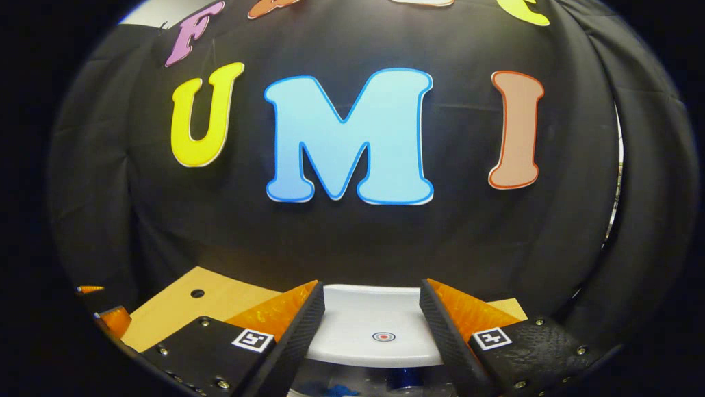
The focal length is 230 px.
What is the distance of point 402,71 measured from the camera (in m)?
0.337

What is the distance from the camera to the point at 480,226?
41.2cm

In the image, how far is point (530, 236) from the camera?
39.7 centimetres

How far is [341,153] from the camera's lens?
15.54 inches

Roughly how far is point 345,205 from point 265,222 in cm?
20.7

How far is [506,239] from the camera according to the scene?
0.412m

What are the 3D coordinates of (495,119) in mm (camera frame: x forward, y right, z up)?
(335, 279, 176)

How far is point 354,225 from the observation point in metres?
0.446

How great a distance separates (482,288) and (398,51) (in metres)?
0.674

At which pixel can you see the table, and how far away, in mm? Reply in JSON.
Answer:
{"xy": [219, 301], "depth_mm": 504}

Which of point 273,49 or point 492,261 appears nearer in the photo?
point 273,49

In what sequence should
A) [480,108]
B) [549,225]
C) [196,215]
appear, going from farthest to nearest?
1. [196,215]
2. [549,225]
3. [480,108]

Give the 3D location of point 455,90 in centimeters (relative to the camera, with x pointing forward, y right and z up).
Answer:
(33.4, 19.3, 23.6)

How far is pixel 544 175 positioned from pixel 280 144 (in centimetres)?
58.8

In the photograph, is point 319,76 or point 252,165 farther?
point 252,165

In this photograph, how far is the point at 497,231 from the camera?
411mm

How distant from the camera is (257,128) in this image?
423 mm

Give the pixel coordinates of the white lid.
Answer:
(356,322)

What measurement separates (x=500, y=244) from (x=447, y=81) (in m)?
0.426
